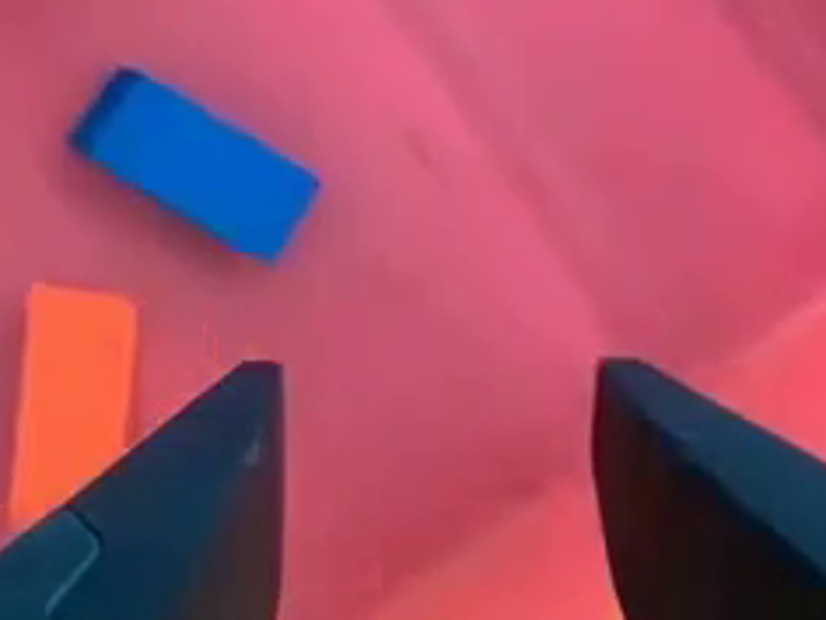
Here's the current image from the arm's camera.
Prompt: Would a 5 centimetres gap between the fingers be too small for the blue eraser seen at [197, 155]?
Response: no

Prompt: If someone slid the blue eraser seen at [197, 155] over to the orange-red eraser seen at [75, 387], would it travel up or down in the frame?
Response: down

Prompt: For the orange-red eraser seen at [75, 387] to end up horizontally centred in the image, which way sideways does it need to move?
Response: right

